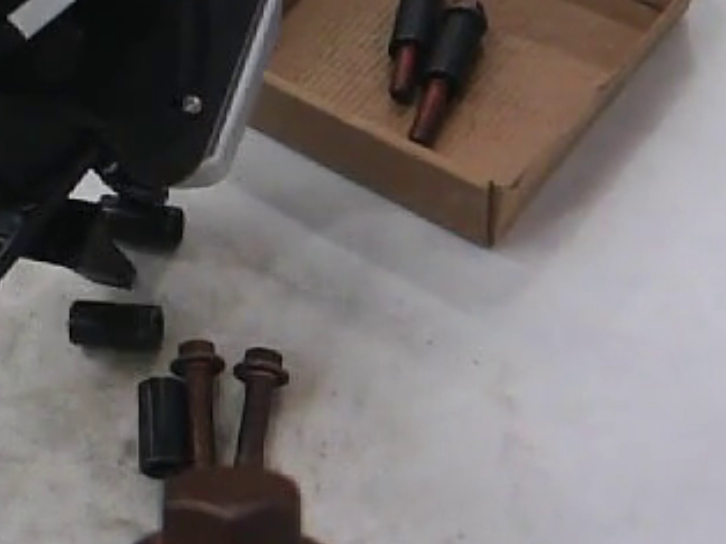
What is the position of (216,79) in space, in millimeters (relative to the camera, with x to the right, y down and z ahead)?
(-40, -52, 310)

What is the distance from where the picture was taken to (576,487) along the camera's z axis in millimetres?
396

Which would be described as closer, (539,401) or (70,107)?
(70,107)

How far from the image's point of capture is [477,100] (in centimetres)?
49.1

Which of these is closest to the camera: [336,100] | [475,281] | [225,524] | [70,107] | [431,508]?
[225,524]

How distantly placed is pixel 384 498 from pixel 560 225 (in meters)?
0.133

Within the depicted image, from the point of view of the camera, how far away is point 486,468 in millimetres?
401

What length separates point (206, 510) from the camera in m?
0.106

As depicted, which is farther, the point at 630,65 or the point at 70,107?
the point at 630,65

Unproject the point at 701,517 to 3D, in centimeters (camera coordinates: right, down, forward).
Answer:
(11.1, 8.1, 38.9)

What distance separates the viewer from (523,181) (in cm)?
43.0

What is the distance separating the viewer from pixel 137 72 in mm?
309

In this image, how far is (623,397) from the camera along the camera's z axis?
16.32 inches

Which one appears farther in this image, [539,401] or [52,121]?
[539,401]

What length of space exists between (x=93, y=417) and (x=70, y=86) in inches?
6.08

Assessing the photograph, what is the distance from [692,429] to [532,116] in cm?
14.7

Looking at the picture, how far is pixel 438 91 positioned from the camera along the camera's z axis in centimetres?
47.9

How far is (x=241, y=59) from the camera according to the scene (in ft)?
1.023

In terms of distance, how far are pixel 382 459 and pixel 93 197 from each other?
0.171 metres

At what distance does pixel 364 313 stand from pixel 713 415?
0.418 feet

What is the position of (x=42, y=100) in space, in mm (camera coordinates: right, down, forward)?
(-87, -47, 307)

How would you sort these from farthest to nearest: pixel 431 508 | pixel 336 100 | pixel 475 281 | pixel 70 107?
pixel 336 100 → pixel 475 281 → pixel 431 508 → pixel 70 107

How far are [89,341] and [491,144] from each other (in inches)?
7.15
